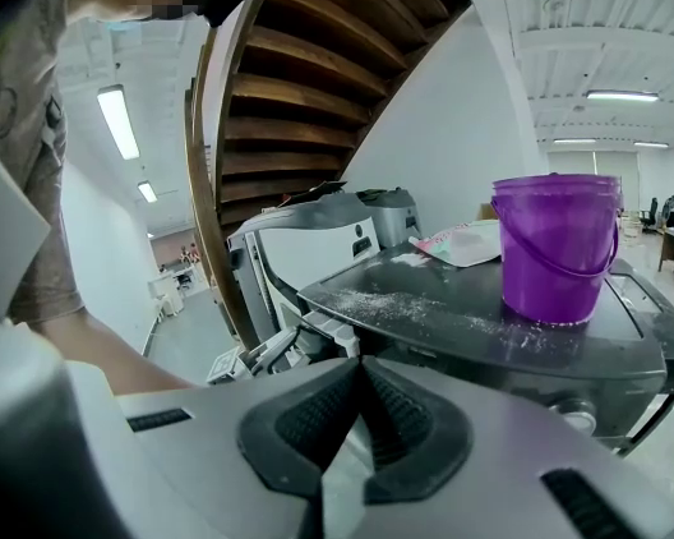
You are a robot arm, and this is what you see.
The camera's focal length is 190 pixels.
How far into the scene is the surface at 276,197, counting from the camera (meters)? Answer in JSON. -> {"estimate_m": 1.752}
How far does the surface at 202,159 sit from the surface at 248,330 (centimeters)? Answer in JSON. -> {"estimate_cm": 148.1}
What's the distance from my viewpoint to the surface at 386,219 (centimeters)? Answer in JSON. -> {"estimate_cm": 115.2}
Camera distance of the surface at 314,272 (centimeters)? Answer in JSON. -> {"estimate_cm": 67.8}
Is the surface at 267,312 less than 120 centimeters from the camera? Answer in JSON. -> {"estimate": true}
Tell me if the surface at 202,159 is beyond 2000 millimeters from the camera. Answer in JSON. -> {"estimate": false}
